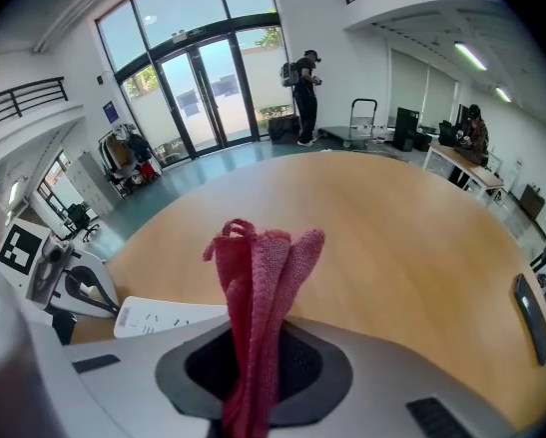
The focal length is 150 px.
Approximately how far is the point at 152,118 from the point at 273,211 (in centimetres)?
409.3

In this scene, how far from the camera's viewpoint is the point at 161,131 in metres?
2.696

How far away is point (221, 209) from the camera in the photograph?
0.284m

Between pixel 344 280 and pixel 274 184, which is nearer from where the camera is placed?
pixel 344 280

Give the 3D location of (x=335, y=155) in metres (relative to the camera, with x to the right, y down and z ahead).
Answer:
(0.175, -0.177, 0.400)

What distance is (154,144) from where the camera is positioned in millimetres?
2798

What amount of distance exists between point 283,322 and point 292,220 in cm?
16.8

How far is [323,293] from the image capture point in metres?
0.149

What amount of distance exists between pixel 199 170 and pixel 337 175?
301.5 cm

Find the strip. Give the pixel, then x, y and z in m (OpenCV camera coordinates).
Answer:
[162, 317], at (-0.116, 0.102, 0.114)

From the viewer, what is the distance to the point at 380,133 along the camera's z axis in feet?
10.505

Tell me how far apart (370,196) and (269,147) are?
3.064 meters

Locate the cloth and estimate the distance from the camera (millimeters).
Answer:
(258, 297), 77 millimeters

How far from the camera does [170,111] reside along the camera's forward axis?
2518 mm

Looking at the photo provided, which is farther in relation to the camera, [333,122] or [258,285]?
[333,122]

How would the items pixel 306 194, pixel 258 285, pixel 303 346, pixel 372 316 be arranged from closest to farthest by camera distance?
1. pixel 303 346
2. pixel 258 285
3. pixel 372 316
4. pixel 306 194

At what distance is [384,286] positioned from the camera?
0.143m

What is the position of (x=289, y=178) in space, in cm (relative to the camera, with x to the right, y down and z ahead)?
(3.8, -8.9, 33.2)

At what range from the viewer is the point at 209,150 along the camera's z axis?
10.827ft
